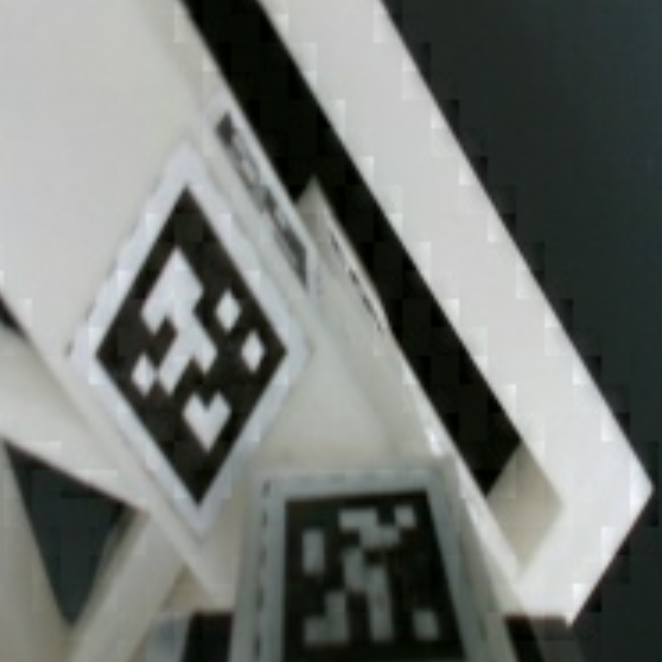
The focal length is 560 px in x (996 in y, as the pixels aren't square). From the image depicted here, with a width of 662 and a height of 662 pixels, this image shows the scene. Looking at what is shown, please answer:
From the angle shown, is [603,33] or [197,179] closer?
[197,179]

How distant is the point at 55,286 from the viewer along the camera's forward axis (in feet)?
0.31

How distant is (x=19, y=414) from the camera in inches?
4.08

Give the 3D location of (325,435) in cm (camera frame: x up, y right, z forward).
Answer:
(-1.0, -0.1, 9.9)

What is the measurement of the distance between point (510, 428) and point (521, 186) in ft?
0.16

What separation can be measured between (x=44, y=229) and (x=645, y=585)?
0.703 ft

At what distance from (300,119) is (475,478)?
94 millimetres

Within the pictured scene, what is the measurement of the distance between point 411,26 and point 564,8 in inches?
1.86

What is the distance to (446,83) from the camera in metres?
0.17

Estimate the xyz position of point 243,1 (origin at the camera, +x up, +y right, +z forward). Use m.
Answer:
(0.055, -0.026, 0.167)

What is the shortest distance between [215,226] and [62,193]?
0.03m

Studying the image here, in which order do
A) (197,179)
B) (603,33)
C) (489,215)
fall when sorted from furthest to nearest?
(603,33) → (489,215) → (197,179)

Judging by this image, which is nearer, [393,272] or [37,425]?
[37,425]

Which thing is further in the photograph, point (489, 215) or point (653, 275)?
point (653, 275)

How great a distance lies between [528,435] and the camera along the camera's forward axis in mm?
166

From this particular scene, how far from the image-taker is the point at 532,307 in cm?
16.0

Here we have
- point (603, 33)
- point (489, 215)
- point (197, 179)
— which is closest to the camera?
point (197, 179)

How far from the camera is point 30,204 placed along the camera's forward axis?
9.3 centimetres

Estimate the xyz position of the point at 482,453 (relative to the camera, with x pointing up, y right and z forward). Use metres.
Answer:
(-0.024, 0.053, 0.199)

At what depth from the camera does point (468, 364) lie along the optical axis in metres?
0.19

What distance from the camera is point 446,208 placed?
6.03 inches

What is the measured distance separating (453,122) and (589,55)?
1.70 inches

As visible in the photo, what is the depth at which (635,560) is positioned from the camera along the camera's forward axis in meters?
0.21
